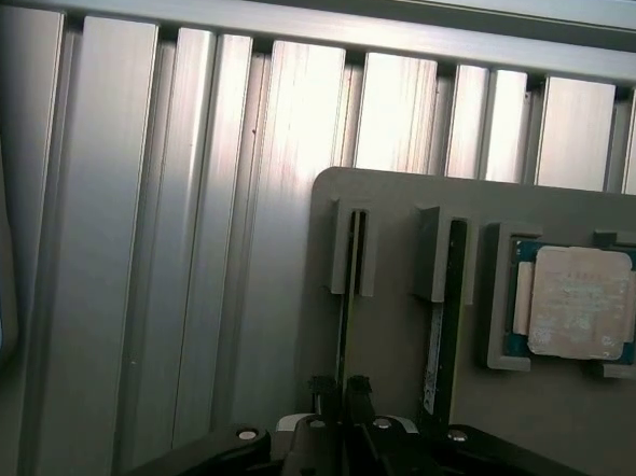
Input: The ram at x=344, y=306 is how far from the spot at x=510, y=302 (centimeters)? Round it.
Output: That's roughly 6 cm.
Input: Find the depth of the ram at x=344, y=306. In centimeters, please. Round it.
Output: Its depth is about 16 cm.
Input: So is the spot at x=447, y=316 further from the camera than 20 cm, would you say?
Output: no
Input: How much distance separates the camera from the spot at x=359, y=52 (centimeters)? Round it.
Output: Maybe 18 cm.
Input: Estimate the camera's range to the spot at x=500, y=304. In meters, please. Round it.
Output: Roughly 0.17 m.
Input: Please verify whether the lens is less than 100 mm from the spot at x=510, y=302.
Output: no
